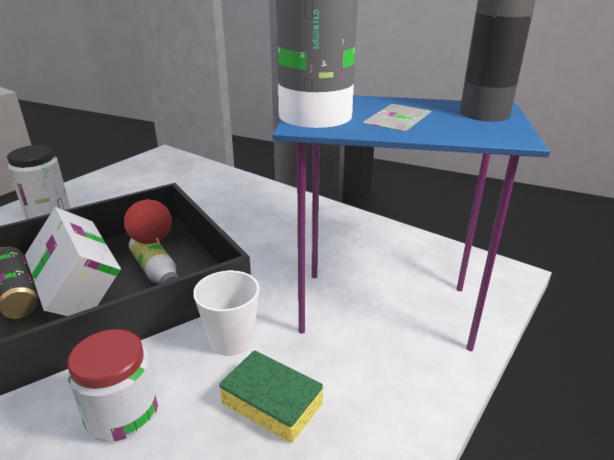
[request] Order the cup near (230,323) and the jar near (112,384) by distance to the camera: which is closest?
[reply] jar
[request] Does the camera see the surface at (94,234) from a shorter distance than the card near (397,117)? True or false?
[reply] False.
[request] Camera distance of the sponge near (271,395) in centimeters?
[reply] 57
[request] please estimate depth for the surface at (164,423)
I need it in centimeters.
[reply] 58
